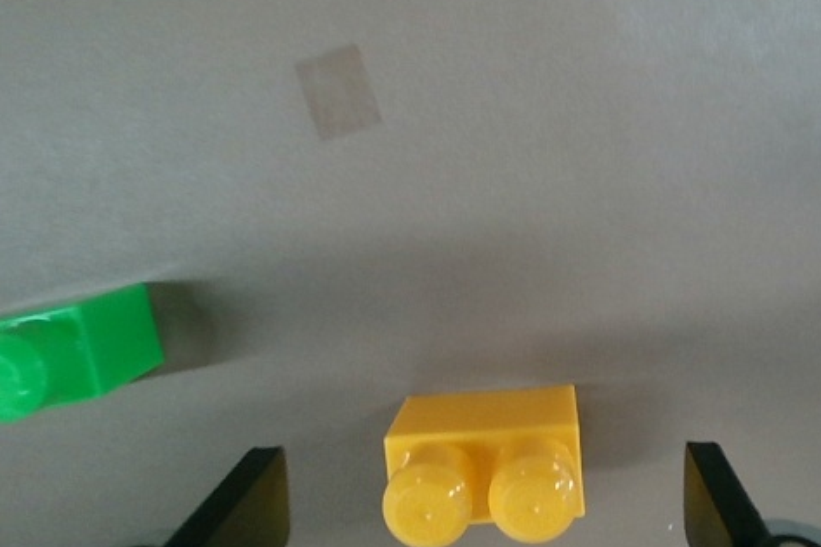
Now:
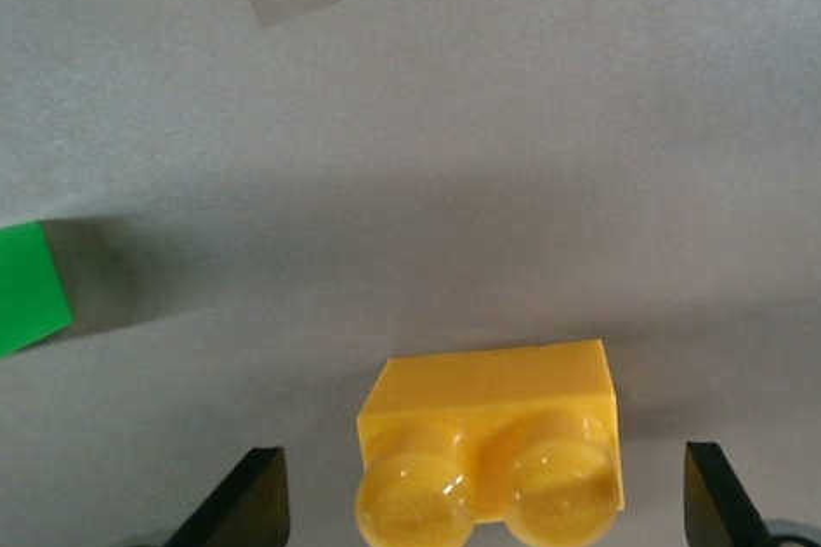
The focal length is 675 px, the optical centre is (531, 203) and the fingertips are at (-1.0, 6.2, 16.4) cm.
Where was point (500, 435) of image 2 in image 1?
[490, 454]
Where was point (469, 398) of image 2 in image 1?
[468, 426]
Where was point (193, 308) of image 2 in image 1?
[257, 352]
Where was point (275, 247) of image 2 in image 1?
[322, 306]
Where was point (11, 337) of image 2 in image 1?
[115, 374]
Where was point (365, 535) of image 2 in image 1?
[390, 526]
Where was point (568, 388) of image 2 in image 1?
[543, 420]
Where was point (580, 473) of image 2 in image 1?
[550, 483]
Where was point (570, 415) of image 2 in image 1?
[544, 441]
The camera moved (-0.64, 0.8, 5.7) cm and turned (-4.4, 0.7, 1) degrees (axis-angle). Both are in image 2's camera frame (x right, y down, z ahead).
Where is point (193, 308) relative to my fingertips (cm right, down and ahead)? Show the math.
In image 1: (257, 352)
Lens distortion: small
Corrected for the turn = (257, 352) rotated by (4.4, -0.7, -1) degrees = (253, 304)
Parallax in x = 253 - 193 = 60 px
Pixels from centre = 253 - 531 = -278 px
Depth = (focal length · move right - pixels from centre · move ahead) / parallax = (675 · (-0.64) - (-278) · 5.7) / 60 = (-432 - (-1584.6)) / 60 = 1152.6 / 60 = 19.2 cm
Right of the camera = (x - centre x) · depth / focal length = (193 - 531) · 19.2 / 675 = -9.6 cm
Down from the camera = (y - centre y) · depth / focal length = (308 - 203) · 19.2 / 675 = 3.0 cm
Offset = (right, down, depth) - fingertips = (-9.6, 3.0, 19.2) - (-1.0, 6.2, 16.4) = (-8.6, -3.2, 2.8) cm
Would closing now pinch that exact spot? no
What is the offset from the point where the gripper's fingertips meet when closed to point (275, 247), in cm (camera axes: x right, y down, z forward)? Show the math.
In image 1: (322, 306)
Lens distortion: small
Corrected for the turn = (322, 306) rotated by (4.4, -0.7, -1) degrees = (316, 257)
Parallax in x = 316 - 275 = 41 px
Pixels from centre = 316 - 531 = -215 px
Depth = (focal length · move right - pixels from centre · move ahead) / parallax = (675 · (-0.64) - (-215) · 5.7) / 41 = (-432 - (-1225.5)) / 41 = 793.5 / 41 = 19.4 cm
Right of the camera = (x - centre x) · depth / focal length = (275 - 531) · 19.4 / 675 = -7.4 cm
Down from the camera = (y - centre y) · depth / focal length = (247 - 203) · 19.4 / 675 = 1.3 cm
Offset = (right, down, depth) - fingertips = (-7.4, 1.3, 19.4) - (-1.0, 6.2, 16.4) = (-6.4, -4.9, 3.0) cm
Would closing now pinch that exact spot? no
